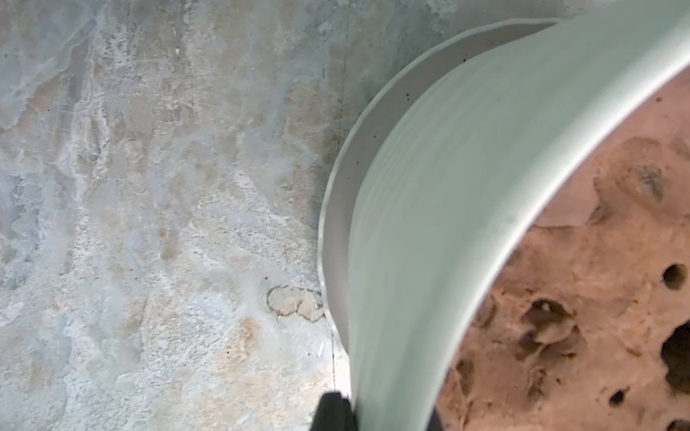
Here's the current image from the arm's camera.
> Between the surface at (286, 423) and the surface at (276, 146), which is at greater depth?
The surface at (286, 423).
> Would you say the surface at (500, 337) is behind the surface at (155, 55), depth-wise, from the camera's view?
Nope.
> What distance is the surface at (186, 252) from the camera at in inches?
Approx. 9.4 in.
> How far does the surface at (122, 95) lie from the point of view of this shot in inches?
Approx. 8.6 in.
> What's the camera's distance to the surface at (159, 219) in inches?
Approx. 9.3 in.
